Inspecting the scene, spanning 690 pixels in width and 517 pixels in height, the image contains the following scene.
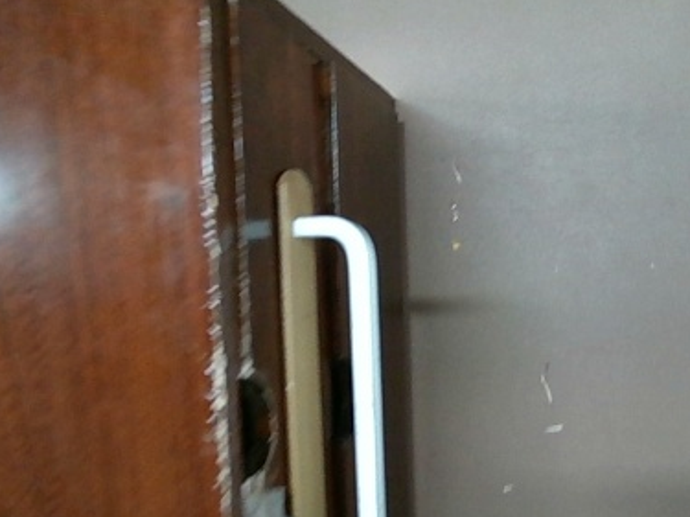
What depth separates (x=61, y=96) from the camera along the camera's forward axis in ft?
0.91

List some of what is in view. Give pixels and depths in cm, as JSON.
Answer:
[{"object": "handle", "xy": [370, 409], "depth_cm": 28.3}]

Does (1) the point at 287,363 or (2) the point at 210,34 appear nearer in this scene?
(2) the point at 210,34

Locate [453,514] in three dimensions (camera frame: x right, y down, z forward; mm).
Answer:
(67, 159, 428)

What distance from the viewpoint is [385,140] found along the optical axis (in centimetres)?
42.3

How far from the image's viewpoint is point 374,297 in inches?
11.50

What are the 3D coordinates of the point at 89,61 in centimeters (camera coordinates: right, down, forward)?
(-9.0, -6.9, 27.4)

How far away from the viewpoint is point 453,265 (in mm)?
435

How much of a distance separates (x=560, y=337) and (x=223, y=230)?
0.23 m

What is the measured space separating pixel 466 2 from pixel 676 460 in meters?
0.30

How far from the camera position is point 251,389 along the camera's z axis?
0.26 meters

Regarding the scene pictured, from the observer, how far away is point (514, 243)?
1.385ft

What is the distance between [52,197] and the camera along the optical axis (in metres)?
0.28

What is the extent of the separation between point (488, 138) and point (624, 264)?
11.1cm

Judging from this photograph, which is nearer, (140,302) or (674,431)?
(140,302)

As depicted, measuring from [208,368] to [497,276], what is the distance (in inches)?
8.81

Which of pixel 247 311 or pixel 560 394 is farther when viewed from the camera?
pixel 560 394

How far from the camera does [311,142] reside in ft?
1.07
